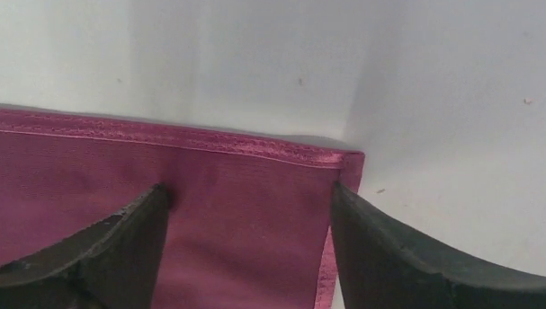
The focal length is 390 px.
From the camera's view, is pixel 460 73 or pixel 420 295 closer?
pixel 420 295

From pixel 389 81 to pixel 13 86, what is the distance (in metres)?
0.13

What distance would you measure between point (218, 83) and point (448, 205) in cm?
10.5

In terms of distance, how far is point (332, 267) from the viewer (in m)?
0.17

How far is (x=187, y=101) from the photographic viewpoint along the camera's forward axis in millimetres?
135

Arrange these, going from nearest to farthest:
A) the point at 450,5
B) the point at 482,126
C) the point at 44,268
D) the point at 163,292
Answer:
the point at 44,268, the point at 450,5, the point at 482,126, the point at 163,292

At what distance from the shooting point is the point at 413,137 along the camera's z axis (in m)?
0.15

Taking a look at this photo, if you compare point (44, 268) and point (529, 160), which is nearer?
point (44, 268)

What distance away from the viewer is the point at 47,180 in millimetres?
144

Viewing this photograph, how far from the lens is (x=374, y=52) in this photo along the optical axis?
132 mm

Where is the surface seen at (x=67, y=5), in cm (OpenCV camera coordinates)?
(-6.5, -4.7, 11.8)

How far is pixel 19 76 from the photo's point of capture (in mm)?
127

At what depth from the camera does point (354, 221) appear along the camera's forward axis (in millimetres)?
116

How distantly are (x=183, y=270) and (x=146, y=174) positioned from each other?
0.05 meters

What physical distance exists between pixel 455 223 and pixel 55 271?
0.15 metres

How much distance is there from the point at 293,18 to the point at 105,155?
0.08 meters

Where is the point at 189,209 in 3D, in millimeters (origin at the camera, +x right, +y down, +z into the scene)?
(-34, 22, 154)

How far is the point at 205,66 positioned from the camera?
13.0 cm

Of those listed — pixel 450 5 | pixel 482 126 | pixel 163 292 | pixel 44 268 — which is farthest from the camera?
pixel 163 292

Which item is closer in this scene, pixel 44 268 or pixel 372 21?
pixel 44 268

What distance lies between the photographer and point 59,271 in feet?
0.22

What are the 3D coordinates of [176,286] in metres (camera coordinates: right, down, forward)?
(-0.043, 0.059, 0.171)

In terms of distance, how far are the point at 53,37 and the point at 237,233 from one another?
99 millimetres
